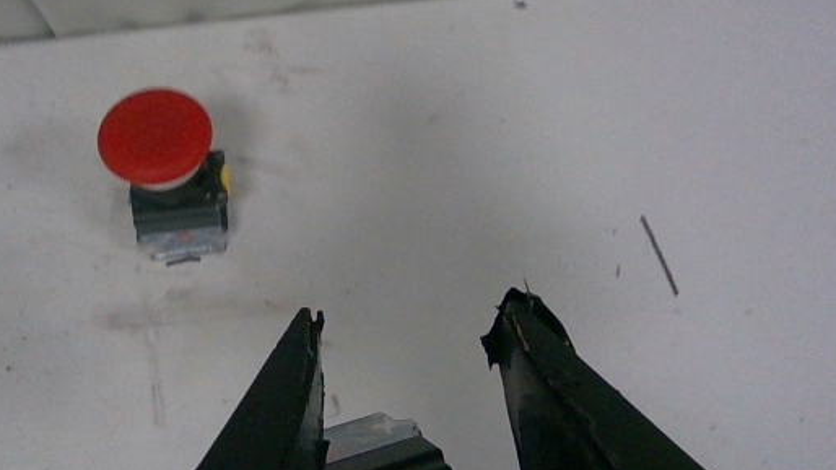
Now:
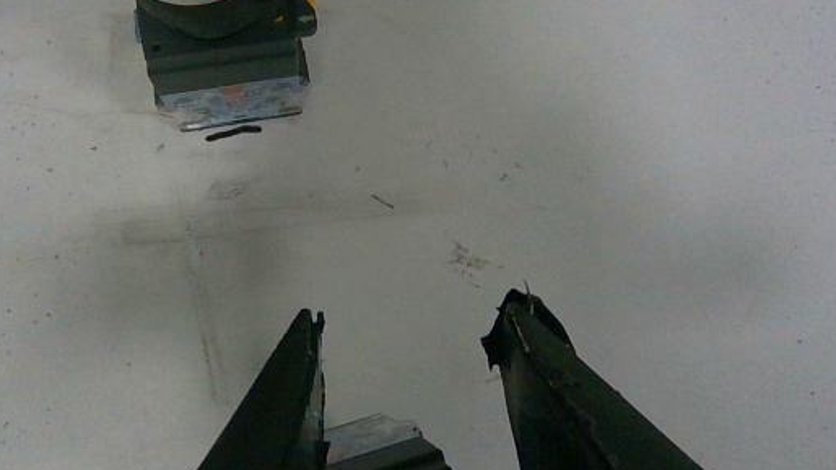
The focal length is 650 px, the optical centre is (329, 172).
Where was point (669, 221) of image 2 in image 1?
[450, 322]
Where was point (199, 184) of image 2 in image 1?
[159, 291]
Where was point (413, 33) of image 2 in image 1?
[299, 203]
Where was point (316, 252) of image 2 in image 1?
[228, 335]
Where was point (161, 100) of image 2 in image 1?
[140, 238]
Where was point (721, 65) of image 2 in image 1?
[489, 227]
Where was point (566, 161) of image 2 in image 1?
[387, 283]
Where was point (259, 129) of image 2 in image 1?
[199, 259]
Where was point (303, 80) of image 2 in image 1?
[224, 229]
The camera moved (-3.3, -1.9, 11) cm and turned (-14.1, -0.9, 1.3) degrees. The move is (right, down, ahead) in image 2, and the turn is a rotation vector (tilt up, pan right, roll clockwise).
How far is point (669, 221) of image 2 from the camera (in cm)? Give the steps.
Same point in image 1: (450, 322)
Lens distortion: small
With the camera's turn undone = (450, 322) rotated by (14.1, 0.9, -1.3) degrees = (459, 157)
Shift in x = 459 − 669 = -210 px
Pixels from centre = 459 − 329 = 130 px
Depth = (focal length × move right − pixels from centre × move ahead) / shift = (650 × (-3.3) − 130 × 11) / (-210) = (-2145 − 1430) / (-210) = -3575 / (-210) = 17.0 cm
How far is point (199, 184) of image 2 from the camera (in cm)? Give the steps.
Same point in image 1: (159, 291)
Lens distortion: small
With the camera's turn undone = (159, 291) rotated by (14.1, 0.9, -1.3) degrees = (173, 133)
Shift in y = 133 − 184 = -51 px
Pixels from centre = 133 − 172 = -39 px
Depth = (focal length × move down − pixels from centre × move ahead) / shift = (650 × (-1.9) − (-39) × 11) / (-51) = (-1235 − (-429)) / (-51) = -806 / (-51) = 15.8 cm
